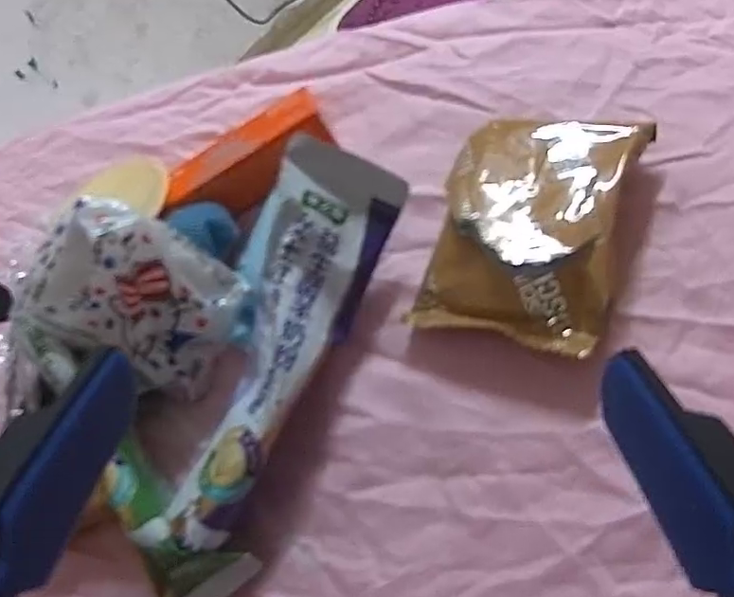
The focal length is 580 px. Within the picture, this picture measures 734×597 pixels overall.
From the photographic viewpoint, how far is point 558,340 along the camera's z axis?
16.6 centimetres

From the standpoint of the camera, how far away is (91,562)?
20.6cm

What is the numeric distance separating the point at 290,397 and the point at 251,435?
0.058ft

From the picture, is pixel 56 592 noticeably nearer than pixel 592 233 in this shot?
No

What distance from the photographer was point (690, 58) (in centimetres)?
19.1

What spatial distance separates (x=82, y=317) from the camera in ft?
0.636

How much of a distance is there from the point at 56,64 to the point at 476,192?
4.203 feet

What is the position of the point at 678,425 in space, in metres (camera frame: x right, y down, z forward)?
(0.050, 0.023, 0.085)

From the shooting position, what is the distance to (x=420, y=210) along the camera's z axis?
0.702 ft

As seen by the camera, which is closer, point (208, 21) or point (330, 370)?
point (330, 370)

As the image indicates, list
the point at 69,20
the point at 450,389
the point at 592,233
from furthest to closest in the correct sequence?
1. the point at 69,20
2. the point at 450,389
3. the point at 592,233

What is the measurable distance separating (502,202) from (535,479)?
0.283ft

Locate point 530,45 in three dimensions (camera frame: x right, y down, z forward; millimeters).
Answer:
(70, -104, 222)

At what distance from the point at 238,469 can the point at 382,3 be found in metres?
1.286

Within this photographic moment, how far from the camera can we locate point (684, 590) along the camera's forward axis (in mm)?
132

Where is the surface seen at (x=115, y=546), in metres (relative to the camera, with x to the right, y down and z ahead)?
(-0.099, 0.103, 0.205)

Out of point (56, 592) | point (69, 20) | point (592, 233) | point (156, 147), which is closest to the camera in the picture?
point (592, 233)

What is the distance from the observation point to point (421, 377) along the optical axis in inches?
7.47

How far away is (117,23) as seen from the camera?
1.144 meters

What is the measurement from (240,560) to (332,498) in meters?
0.037

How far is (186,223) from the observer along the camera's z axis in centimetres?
22.1

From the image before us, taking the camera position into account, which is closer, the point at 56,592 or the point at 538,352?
the point at 538,352

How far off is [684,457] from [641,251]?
11.2cm
